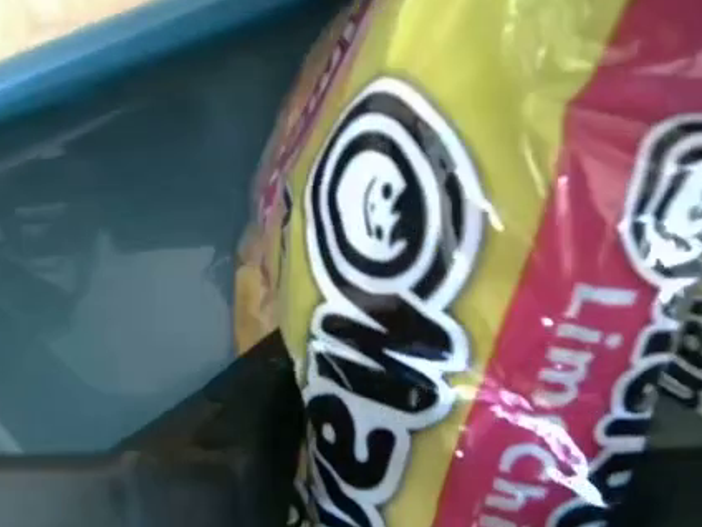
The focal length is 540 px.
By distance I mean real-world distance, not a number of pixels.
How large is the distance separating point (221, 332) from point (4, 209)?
0.182ft

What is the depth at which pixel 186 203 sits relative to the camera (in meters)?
0.125

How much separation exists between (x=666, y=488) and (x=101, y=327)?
11.6 cm

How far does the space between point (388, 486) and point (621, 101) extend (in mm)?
49

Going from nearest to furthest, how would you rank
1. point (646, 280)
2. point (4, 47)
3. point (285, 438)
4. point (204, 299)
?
point (646, 280) < point (285, 438) < point (4, 47) < point (204, 299)

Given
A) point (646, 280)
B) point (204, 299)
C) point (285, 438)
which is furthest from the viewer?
point (204, 299)

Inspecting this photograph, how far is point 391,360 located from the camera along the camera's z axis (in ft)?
0.204

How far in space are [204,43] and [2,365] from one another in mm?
86

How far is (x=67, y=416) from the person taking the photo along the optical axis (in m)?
0.128

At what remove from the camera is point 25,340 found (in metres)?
0.120

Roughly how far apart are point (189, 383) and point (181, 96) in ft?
0.227

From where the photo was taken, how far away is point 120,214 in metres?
0.122

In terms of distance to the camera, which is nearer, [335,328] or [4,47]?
[335,328]

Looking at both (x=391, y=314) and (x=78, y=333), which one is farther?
(x=78, y=333)

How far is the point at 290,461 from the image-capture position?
0.088 meters

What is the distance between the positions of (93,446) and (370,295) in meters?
0.103

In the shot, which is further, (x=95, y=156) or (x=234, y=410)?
(x=95, y=156)

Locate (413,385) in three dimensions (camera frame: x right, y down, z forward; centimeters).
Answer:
(0.7, 1.4, 6.2)

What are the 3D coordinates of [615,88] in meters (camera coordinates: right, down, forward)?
(0.024, -0.016, 0.050)

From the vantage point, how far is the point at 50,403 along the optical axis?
0.125m

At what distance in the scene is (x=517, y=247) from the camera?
0.055m

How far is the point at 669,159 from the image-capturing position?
5.1cm

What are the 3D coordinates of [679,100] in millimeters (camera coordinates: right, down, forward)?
(30, -15, 50)
